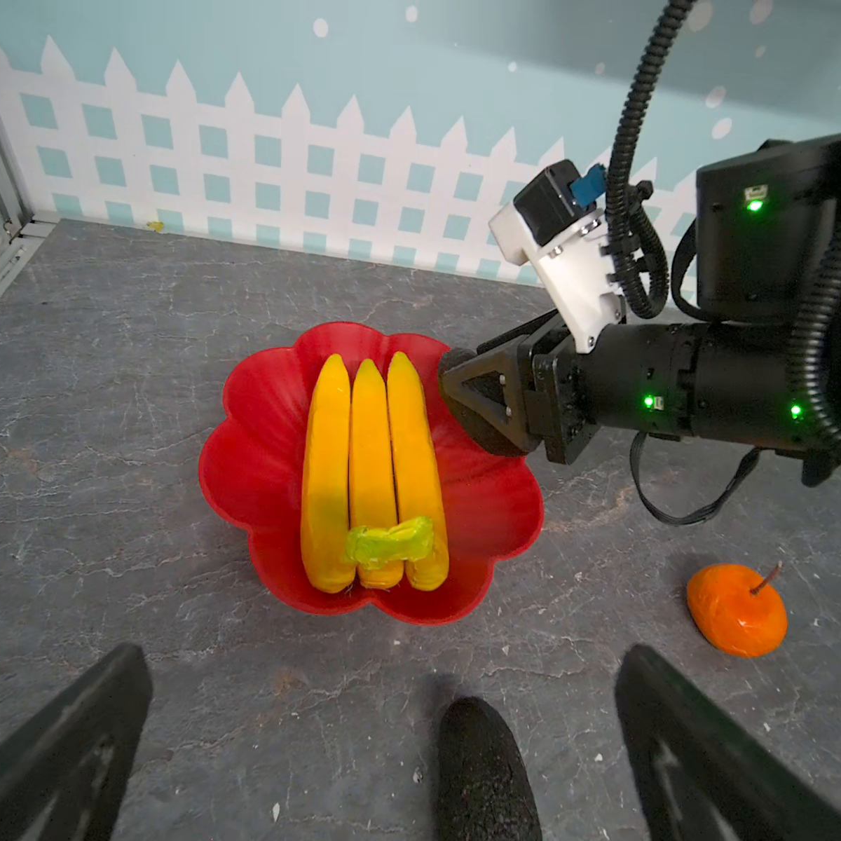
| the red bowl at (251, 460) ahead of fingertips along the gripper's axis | 24.0 centimeters |
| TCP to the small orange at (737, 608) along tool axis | 17.4 centimeters |
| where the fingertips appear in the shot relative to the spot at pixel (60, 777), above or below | above |
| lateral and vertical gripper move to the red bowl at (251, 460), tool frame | 9.2 centimeters to the left and 10.6 centimeters down |
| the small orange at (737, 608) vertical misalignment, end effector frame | 18.3 centimeters down |
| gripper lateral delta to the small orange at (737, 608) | 25.7 centimeters to the right |
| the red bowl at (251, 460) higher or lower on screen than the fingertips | higher |
